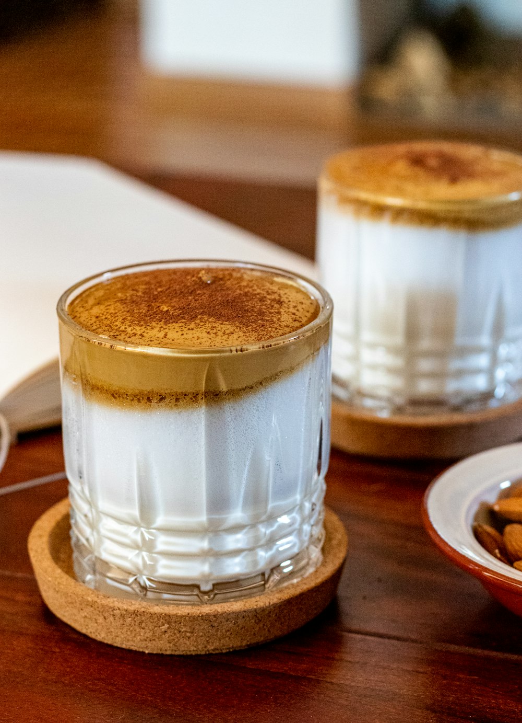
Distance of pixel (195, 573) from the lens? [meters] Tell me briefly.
Looking through the camera, pixel (195, 573) is about 0.437 m away.
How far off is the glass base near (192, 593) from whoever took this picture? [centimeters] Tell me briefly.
The glass base near (192, 593) appears at a camera distance of 44.1 cm.
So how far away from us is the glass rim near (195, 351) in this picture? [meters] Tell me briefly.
Relative to the camera, the glass rim near (195, 351) sits at a depth of 0.408 m.
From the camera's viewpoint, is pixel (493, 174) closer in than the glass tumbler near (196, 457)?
no
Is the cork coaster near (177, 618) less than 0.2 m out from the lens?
no
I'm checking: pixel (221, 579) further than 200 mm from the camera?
yes
